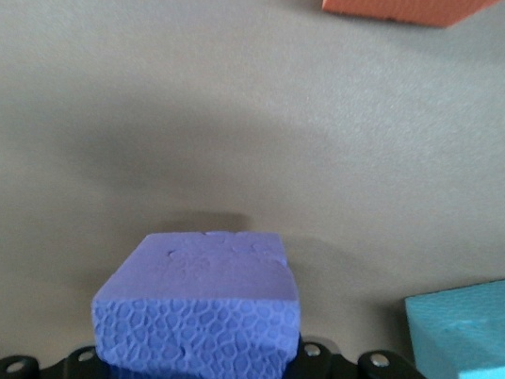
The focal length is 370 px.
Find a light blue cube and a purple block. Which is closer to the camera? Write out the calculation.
Light blue cube: pixel (472, 333), depth ~ 15.0 cm
Purple block: pixel (200, 304), depth ~ 10.2 cm
Depths: 10.2 < 15.0
Closer to the camera: purple block
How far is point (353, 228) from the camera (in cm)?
18.5
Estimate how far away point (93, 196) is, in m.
0.195
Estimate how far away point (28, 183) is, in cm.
19.7
